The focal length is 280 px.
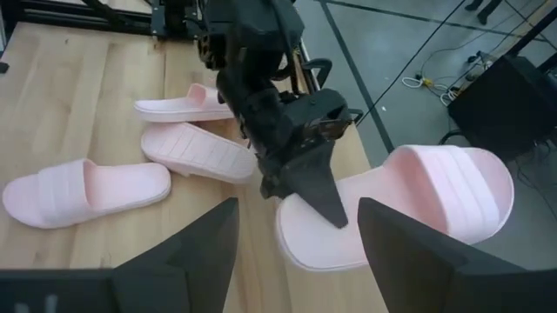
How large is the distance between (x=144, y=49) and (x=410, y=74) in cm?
239.8

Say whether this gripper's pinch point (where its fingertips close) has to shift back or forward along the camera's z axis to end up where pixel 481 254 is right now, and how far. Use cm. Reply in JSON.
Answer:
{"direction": "back", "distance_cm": 4.4}

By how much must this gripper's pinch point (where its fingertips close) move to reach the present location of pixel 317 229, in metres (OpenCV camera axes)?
(0.029, 0.049, 0.158)

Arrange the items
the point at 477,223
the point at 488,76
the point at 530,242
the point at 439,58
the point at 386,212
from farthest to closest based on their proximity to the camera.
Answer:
the point at 439,58 → the point at 488,76 → the point at 530,242 → the point at 477,223 → the point at 386,212

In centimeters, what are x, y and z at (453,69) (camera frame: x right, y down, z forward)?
(174.3, -87.1, 274.3)

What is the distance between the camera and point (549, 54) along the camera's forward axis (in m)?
2.68

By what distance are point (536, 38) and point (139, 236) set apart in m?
3.79

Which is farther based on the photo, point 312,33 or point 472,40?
point 472,40

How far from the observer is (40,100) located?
1.923ft

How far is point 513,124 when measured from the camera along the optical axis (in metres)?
1.91

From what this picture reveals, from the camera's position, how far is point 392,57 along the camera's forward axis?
102.17 inches

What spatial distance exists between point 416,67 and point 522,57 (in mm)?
781

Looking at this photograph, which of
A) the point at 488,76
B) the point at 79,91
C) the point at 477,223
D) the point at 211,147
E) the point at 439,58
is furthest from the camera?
the point at 439,58

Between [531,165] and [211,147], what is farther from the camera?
[531,165]

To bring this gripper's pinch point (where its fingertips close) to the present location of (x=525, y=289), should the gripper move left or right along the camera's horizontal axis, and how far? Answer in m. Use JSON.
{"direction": "right", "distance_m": 0.029}

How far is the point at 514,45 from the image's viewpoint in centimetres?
258.7

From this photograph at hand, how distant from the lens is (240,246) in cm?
52.9

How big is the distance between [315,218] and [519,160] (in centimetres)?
278.0

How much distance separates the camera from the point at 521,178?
2160mm

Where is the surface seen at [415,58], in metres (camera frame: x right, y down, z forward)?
(1.337, -0.959, 2.687)

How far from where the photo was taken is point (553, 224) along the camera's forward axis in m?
1.98

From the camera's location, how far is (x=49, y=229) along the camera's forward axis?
0.46 meters

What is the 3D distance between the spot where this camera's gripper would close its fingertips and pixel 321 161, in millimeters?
163

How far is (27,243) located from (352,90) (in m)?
2.10

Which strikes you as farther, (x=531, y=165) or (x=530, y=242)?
(x=531, y=165)

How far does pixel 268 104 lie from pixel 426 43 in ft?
10.64

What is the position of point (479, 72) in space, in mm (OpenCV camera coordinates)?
(1926, -818, 2653)
